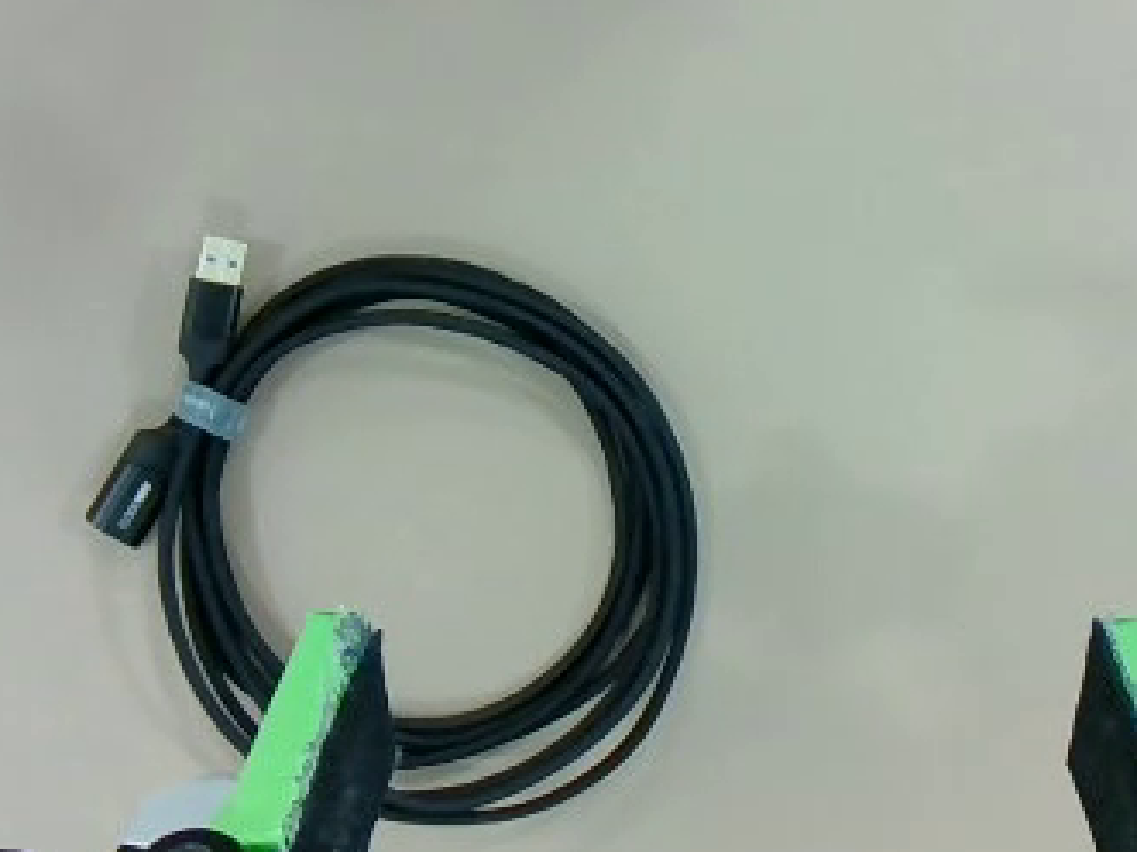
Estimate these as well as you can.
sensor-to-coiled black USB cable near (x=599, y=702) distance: 13.7 in.
